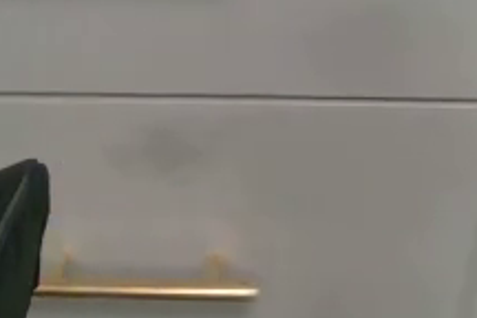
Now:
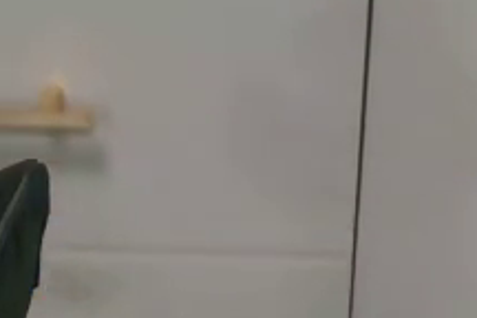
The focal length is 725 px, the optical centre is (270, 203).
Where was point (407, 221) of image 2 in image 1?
out of view
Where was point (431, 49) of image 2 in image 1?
out of view
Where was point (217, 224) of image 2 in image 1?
[354, 52]
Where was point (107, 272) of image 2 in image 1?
[214, 125]
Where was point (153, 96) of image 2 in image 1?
out of view
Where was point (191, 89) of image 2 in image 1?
out of view
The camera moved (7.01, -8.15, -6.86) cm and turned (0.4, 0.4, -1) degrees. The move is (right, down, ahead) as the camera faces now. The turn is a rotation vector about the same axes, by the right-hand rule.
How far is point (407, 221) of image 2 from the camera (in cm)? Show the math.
In image 1: out of view, so can't triangulate
Estimated depth: about 41.5 cm
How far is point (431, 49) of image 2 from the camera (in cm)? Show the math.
In image 1: out of view, so can't triangulate
Estimated depth: about 33.5 cm
